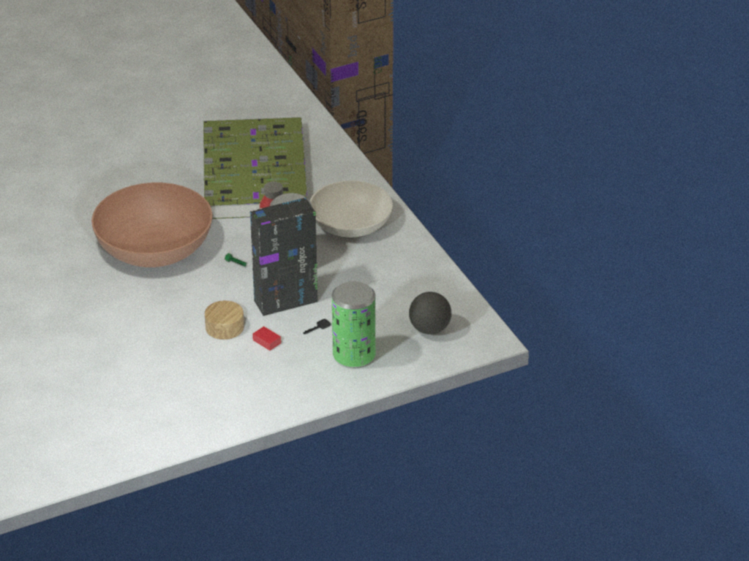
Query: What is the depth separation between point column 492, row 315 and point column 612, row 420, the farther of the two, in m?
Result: 1.22 metres.
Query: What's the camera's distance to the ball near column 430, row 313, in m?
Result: 3.39 metres.
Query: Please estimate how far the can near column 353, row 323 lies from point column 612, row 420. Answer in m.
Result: 1.49 metres.
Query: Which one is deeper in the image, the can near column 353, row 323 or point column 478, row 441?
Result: Point column 478, row 441.
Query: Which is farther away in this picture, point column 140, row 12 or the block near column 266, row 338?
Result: Point column 140, row 12.
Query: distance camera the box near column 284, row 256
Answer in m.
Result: 3.41 metres.
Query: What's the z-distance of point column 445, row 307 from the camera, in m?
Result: 3.40 metres.
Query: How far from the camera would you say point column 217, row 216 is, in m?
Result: 3.67 metres.
